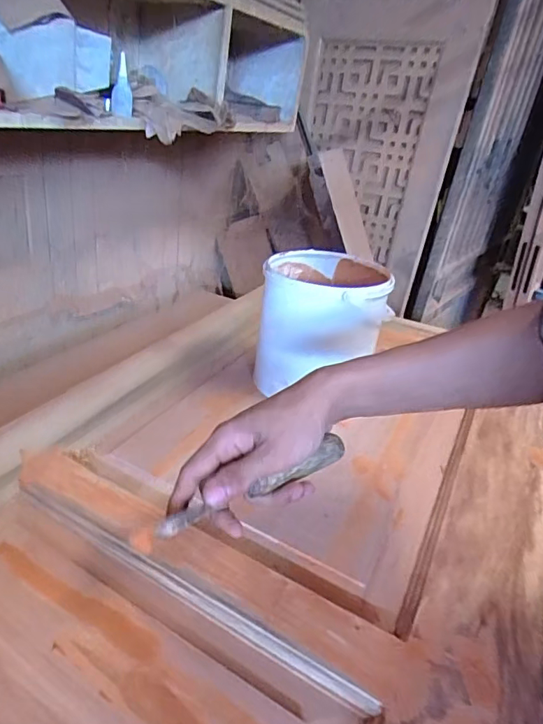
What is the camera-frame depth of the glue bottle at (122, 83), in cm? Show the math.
Opposite edges: (123, 51), (119, 117)
True span across the line of sight ≈ 11.2 cm
Span in pixels = √((123 - 119)² + (117 - 51)²) = 66 px
Focal length ≈ 470 px
Depth = focal length · true span / span in pixels = 470 · 11.2 / 66 = 79.8 cm
